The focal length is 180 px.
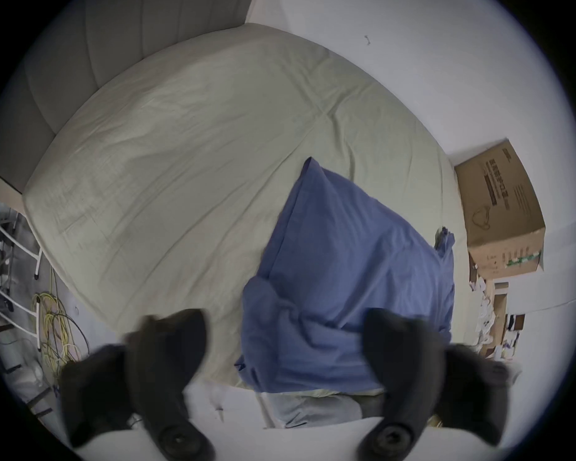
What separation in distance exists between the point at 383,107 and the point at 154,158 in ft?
2.34

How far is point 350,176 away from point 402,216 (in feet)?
0.55

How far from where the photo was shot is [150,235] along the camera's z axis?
17.6 centimetres

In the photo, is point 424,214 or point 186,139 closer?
point 186,139

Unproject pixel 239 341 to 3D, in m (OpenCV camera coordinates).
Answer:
(-0.060, 0.137, 0.185)

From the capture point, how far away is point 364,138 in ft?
1.21

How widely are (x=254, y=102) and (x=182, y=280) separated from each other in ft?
1.08

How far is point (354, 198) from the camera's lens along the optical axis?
28.3cm

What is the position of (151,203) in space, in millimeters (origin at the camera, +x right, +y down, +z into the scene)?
(-178, -36, 185)

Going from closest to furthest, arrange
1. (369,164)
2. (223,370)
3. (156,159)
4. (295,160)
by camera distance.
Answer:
(223,370), (156,159), (295,160), (369,164)

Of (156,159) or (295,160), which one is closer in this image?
(156,159)

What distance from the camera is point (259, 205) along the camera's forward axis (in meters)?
0.24

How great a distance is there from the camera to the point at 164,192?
19.4cm

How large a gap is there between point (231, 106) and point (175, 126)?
10.8 centimetres

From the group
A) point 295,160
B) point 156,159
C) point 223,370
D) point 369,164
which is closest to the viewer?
point 223,370

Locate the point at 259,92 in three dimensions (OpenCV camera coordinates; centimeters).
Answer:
(-5.8, -28.7, 29.3)

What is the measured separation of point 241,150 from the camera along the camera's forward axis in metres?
0.25

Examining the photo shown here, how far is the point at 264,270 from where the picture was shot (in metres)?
0.22

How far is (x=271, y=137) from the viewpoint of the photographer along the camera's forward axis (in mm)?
272

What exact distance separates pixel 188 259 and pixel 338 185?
9.81 inches

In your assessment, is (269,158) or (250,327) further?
(269,158)

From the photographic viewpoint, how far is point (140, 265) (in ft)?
0.54

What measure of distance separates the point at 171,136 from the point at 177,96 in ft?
0.38
